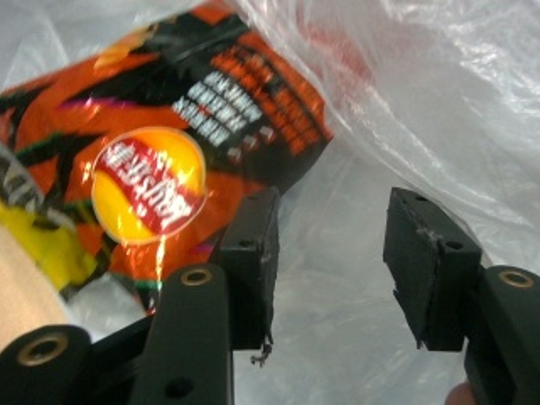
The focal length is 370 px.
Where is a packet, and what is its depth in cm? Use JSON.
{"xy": [149, 161], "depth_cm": 13.8}
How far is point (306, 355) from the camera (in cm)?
17.9
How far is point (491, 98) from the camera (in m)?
0.237
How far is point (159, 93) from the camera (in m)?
0.150
